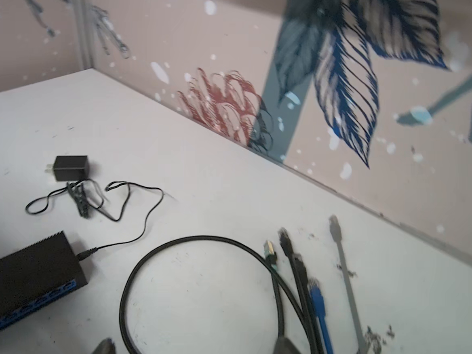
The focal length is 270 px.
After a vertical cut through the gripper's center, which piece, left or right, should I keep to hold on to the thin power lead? Left
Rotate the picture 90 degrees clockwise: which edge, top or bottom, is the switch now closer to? Top
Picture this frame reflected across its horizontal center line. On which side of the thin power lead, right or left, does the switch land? Left
